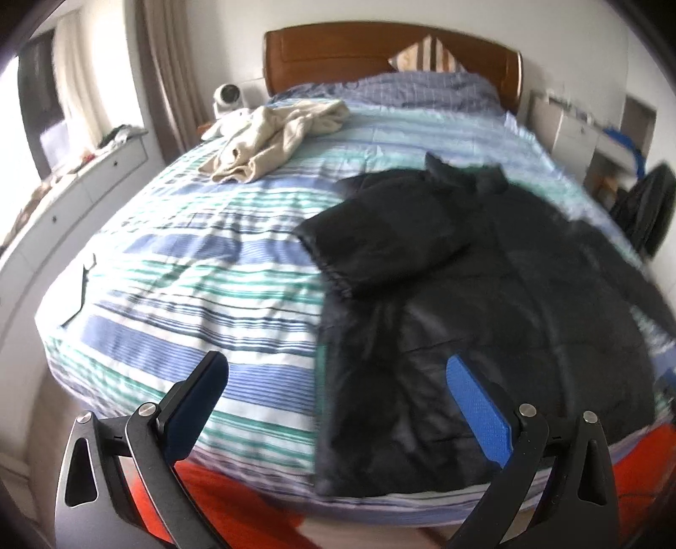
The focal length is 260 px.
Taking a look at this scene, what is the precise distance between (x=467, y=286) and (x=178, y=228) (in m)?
0.482

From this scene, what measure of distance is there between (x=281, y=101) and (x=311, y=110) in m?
0.593

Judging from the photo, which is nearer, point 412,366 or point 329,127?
point 412,366

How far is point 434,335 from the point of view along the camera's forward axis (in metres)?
0.230

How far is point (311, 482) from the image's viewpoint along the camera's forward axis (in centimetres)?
16.9

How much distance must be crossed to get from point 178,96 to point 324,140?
164.7 cm

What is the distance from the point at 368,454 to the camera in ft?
0.508

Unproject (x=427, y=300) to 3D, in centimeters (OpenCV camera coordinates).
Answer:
(9.7, 2.2, 26.4)

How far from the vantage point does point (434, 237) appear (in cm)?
31.9

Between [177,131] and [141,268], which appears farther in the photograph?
[177,131]

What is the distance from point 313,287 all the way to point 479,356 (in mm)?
205

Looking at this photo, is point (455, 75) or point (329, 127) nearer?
point (329, 127)

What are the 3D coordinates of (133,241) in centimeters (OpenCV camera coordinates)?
(-41.1, -7.8, 40.8)

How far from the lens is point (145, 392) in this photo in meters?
0.217

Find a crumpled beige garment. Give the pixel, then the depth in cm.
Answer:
(275, 139), 66.0 cm

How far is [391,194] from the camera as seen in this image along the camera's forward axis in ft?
1.176

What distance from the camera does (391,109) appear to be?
1.025m

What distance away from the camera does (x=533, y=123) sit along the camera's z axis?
4.106 feet
